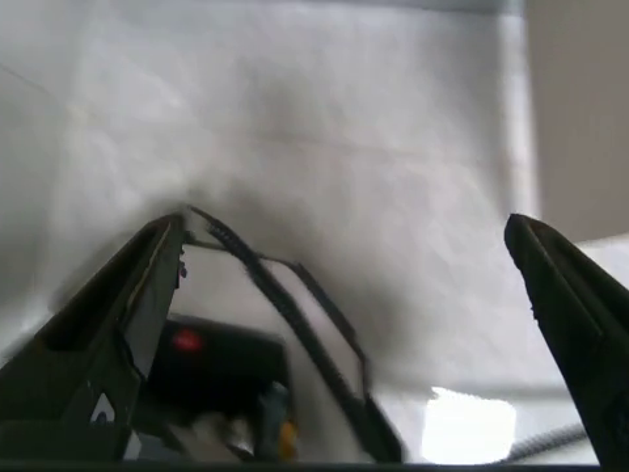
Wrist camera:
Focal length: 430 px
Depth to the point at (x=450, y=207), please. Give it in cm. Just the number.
77.9
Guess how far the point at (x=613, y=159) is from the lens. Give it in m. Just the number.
0.407
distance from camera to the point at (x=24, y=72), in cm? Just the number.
80.2
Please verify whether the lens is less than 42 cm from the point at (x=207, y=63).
no
